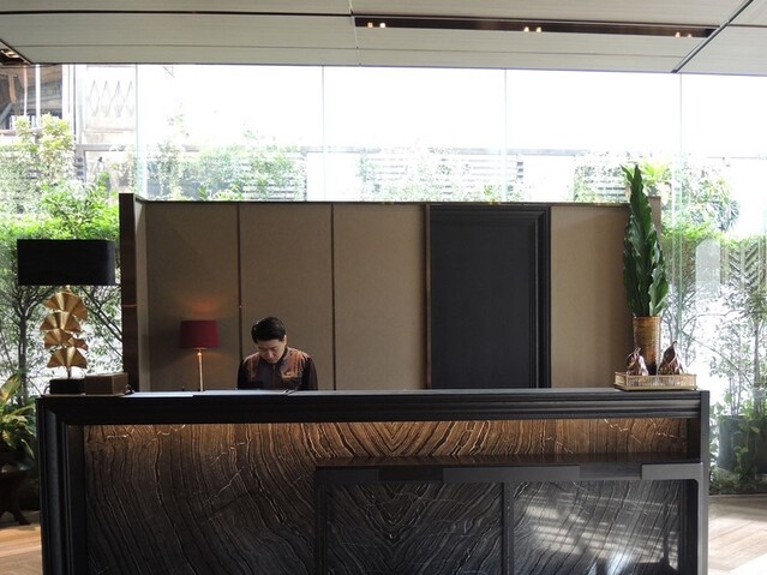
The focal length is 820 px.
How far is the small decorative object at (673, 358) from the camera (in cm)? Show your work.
Opposite edges: (673, 341), (673, 375)
Actual size: about 17.8 cm
Size in the image = 375 - 341 = 34 px
Distance = focal length * actual size / size in the image = 820 * 17.8 / 34 = 429.3 cm
